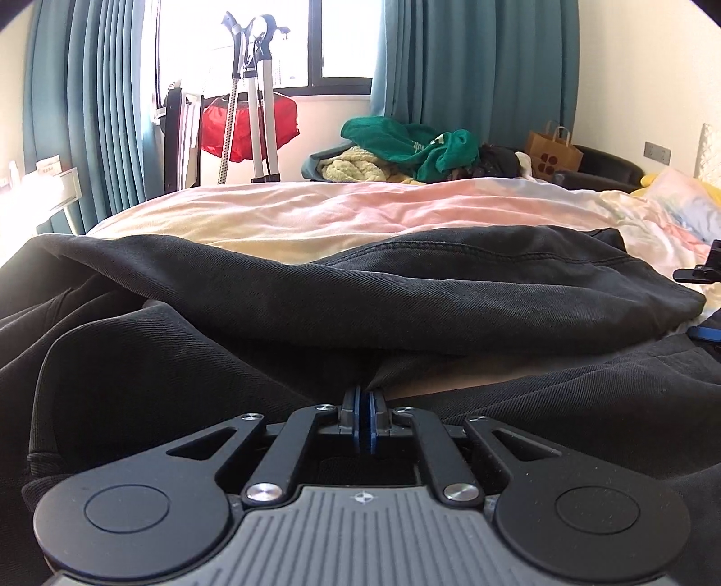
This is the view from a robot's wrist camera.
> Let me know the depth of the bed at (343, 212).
Estimated at 41.9 centimetres.
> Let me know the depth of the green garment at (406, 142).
Estimated at 133.8 centimetres.
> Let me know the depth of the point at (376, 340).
Estimated at 17.4 centimetres.
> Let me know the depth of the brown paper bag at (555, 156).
Estimated at 140.5 centimetres.
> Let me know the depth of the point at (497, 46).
Estimated at 126.1 centimetres.
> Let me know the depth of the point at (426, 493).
Estimated at 6.1 centimetres.
